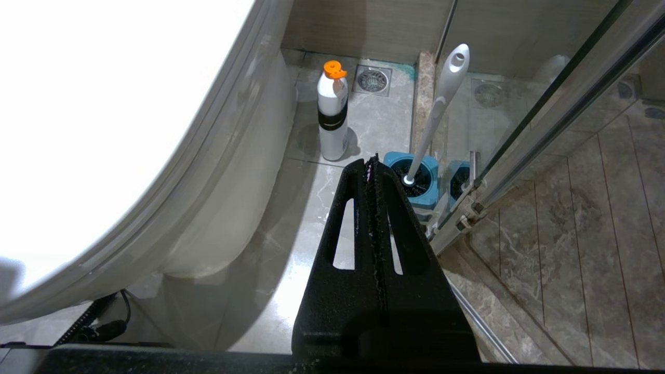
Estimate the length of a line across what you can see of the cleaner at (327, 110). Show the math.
True size: about 5.9 cm
Edges: (317, 110), (347, 110)
Apparent size = 347 - 317 = 30 px
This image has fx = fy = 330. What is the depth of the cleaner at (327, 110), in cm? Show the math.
Distance = focal length * true size / apparent size = 330 * 5.9 / 30 = 64.9 cm
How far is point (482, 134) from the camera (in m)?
0.399
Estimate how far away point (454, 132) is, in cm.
51.0
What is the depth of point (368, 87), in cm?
89.6
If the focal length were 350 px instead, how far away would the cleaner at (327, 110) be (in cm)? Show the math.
Distance = focal length * true size / apparent size = 350 * 5.9 / 30 = 68.8 cm
